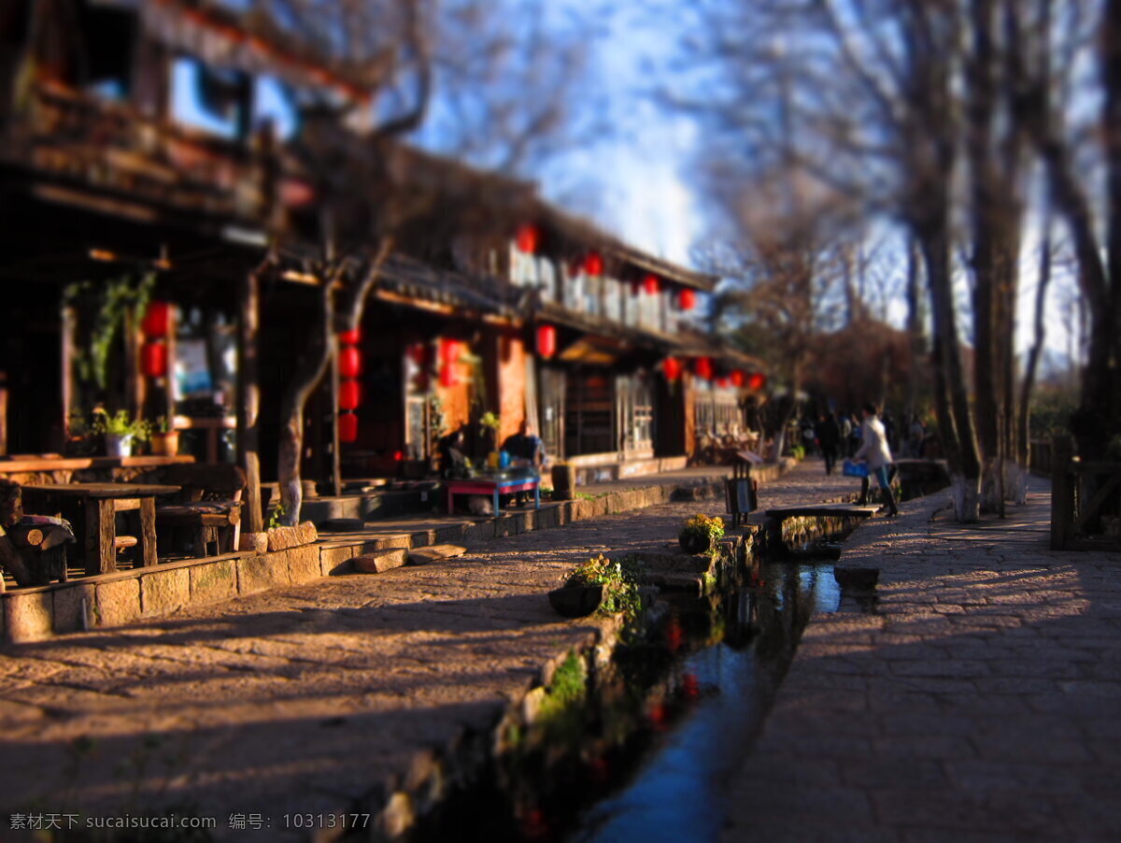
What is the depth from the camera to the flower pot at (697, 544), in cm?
889.1
